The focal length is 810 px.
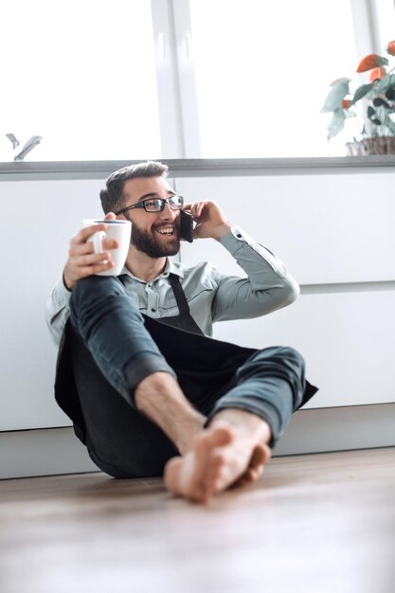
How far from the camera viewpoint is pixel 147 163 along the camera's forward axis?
6.84 ft

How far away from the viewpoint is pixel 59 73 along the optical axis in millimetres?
3053

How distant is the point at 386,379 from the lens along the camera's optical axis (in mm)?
2301

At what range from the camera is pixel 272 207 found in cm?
231

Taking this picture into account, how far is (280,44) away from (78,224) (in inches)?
60.1

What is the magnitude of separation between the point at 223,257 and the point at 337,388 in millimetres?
487

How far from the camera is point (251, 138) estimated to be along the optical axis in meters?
3.21

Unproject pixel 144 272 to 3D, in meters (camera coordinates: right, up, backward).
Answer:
(-0.13, 0.06, -2.00)

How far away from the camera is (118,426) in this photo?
1.56m

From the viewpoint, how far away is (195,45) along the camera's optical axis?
3.18 meters

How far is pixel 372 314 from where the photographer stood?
2.32 meters

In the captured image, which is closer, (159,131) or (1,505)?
(1,505)

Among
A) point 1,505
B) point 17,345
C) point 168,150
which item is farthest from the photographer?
point 168,150

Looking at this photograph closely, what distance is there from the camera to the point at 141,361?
116 cm

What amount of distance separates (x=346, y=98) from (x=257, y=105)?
421mm

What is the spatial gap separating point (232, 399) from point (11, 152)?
2.05 meters

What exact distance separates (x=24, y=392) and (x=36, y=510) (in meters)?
0.91

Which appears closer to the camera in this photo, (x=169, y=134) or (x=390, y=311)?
(x=390, y=311)

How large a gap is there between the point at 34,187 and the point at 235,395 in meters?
1.24

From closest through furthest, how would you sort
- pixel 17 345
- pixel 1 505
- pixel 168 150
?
1. pixel 1 505
2. pixel 17 345
3. pixel 168 150

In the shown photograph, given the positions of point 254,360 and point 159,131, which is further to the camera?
point 159,131

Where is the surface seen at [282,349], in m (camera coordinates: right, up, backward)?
(0.15, -0.09, -1.39)

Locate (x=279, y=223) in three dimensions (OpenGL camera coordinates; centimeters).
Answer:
(23, 21, -231)
